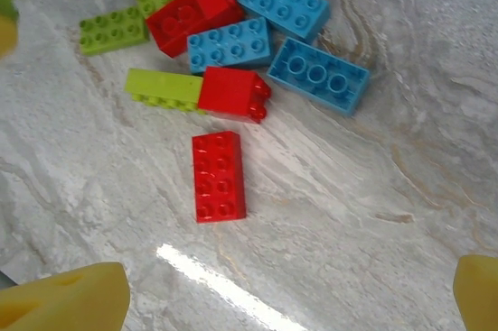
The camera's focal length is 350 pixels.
[request] how far is the light blue lego at (292,8) off the gripper line vertically in the hand cam
Use millimetres.
[reply] 51 millimetres up
[request] Which do the jaws come closer to, the light blue brick at (242,44) or the red lego at (218,170)?
[reply] the red lego
[request] The gripper needs to line up with the light blue lego at (292,8); what side-to-side move does that take? Use millimetres.
[reply] 4 millimetres to the right
